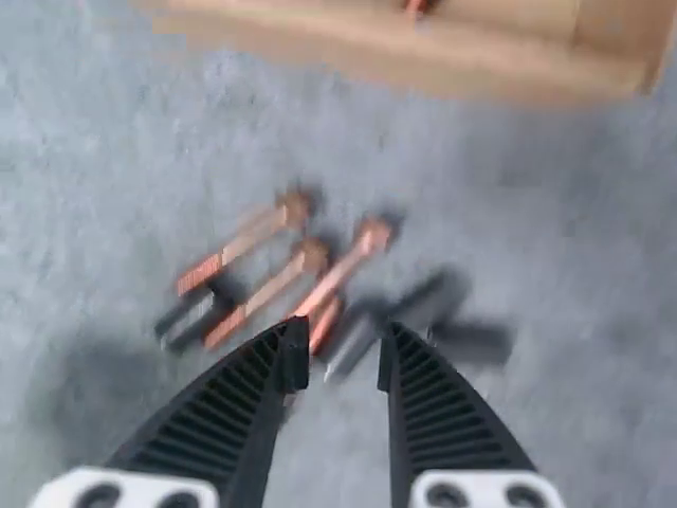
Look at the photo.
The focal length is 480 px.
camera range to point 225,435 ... 87 millimetres
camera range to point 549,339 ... 220 millimetres
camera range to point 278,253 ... 220 millimetres
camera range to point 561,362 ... 221 millimetres
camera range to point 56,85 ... 215 millimetres
